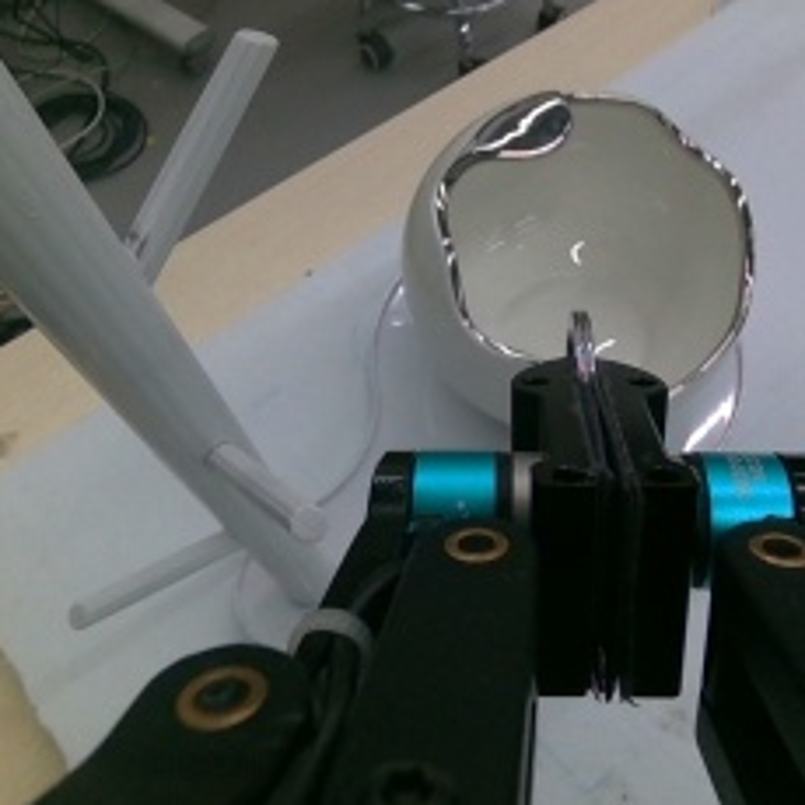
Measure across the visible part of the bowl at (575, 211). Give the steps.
True size ≈ 13.4 cm
Edges: (402, 265), (751, 236)
Size in the image = sqrt((751 - 402)^2 + (265 - 236)^2) = 350 px
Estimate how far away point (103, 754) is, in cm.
5.1
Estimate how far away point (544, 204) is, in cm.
32.0
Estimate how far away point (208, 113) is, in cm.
13.4
